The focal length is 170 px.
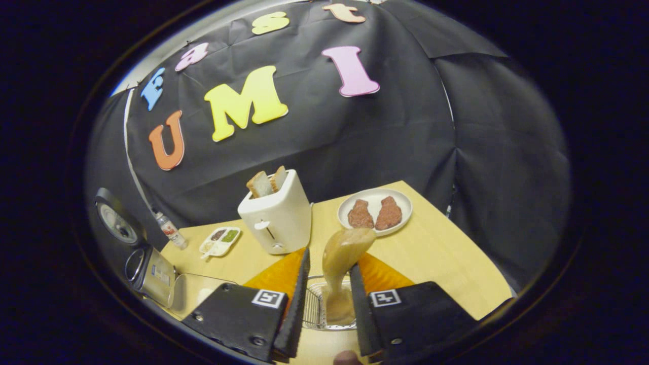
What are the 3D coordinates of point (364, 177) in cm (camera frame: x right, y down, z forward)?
(16.2, -4.1, 66.8)

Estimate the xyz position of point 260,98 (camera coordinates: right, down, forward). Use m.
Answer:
(-0.269, -0.404, 0.537)

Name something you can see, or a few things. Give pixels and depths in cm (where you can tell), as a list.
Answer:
- spoon (342, 263): 11.0 cm
- wire holder (317, 306)

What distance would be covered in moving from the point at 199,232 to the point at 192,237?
48 mm

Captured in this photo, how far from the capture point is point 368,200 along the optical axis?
48.7cm

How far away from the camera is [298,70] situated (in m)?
0.500

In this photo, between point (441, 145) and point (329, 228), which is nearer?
point (329, 228)

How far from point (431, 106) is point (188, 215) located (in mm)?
1405

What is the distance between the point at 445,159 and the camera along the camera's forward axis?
0.646m

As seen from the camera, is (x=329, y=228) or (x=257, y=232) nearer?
(x=257, y=232)

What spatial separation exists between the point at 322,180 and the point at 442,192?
0.649m

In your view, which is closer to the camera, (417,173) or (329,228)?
(329,228)

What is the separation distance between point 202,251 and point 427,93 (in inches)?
46.51

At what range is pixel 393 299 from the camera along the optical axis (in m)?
0.057

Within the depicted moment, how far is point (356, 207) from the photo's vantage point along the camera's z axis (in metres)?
0.462

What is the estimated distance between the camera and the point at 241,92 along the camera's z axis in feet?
1.690

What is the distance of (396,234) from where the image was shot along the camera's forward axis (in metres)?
0.337

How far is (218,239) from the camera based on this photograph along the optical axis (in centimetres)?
46.2
